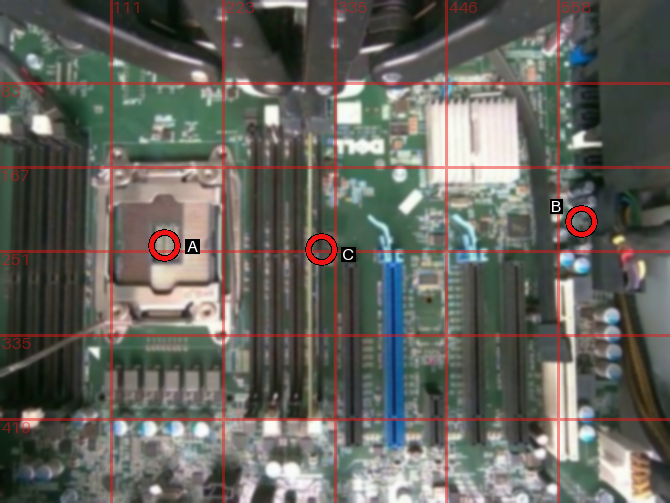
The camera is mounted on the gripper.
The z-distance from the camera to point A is 21.4 cm.
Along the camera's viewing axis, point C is 21.3 cm out.
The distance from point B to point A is 21.8 cm.
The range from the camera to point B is 21.3 cm.
